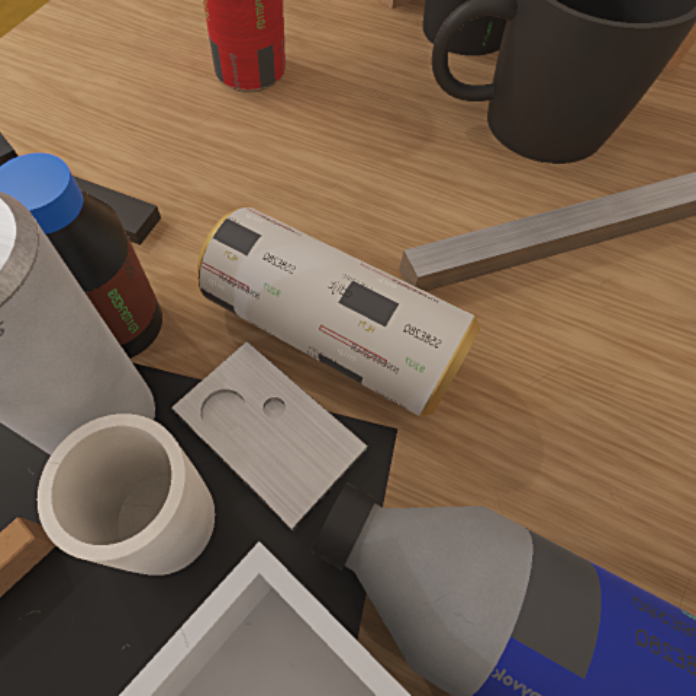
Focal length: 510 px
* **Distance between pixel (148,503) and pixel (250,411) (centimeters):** 6.2 centimetres
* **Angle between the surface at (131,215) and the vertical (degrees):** 90°
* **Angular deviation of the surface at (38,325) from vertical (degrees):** 0°
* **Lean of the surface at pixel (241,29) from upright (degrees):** 0°
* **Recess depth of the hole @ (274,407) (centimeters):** 0.5 centimetres
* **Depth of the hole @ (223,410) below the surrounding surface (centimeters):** 0.4 centimetres
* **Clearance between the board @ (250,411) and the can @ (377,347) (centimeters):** 1.0 centimetres
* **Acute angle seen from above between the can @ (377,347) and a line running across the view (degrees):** 30°
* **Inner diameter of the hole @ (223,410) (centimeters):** 2.2 centimetres
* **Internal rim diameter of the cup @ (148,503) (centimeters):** 4.0 centimetres
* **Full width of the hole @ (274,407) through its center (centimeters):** 1.1 centimetres
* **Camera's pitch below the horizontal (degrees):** 61°
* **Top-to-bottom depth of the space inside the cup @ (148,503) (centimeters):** 6.6 centimetres
